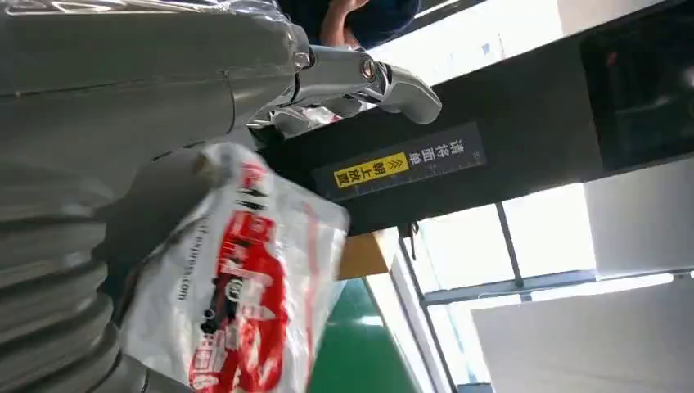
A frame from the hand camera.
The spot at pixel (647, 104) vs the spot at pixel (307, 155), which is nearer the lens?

the spot at pixel (647, 104)

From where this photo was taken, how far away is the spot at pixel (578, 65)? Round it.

around 35 centimetres

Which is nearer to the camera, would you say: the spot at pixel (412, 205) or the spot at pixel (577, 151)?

the spot at pixel (577, 151)

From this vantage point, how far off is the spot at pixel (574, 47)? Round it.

around 34 centimetres

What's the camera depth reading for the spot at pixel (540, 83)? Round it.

around 36 centimetres

